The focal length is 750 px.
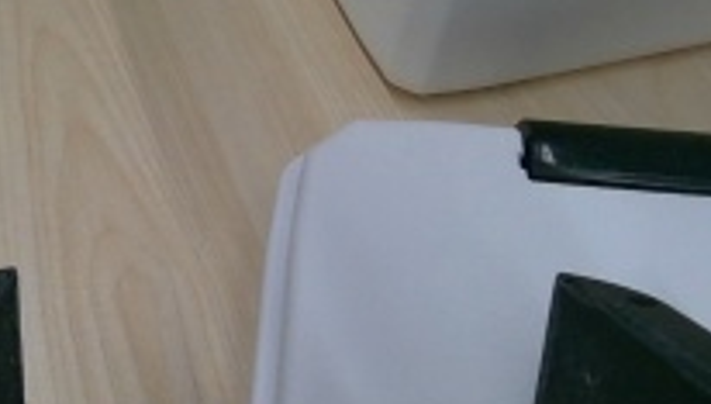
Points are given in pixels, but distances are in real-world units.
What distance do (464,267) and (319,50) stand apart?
10.1 centimetres

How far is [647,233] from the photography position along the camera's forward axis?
17.9 cm

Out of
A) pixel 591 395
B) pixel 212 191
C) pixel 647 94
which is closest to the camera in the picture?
pixel 591 395

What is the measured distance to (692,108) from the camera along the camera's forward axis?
0.247 metres

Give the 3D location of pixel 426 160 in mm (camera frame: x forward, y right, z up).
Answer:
(182, 15, 9)

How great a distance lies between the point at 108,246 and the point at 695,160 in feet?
0.462

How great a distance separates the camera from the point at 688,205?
185 millimetres

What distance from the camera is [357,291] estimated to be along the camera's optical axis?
0.159 m

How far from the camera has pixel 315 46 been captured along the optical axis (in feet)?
0.787

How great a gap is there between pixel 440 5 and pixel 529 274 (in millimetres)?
72

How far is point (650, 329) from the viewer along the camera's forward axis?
88 mm

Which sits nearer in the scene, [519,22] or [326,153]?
[326,153]

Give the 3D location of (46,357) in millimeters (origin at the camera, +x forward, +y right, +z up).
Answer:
(166, -73, -37)

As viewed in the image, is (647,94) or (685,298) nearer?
(685,298)

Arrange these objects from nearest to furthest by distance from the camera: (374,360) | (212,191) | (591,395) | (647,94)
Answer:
(591,395)
(374,360)
(212,191)
(647,94)

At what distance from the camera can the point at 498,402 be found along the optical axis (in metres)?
0.149

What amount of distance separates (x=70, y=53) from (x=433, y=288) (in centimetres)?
13.7

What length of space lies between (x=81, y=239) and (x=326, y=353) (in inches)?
3.04

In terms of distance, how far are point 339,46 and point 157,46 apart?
5.7cm

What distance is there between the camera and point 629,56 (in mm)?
242

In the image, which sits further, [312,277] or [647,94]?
[647,94]

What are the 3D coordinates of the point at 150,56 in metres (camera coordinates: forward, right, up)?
(0.227, -0.063, 0.045)

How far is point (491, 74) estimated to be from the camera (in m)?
0.222
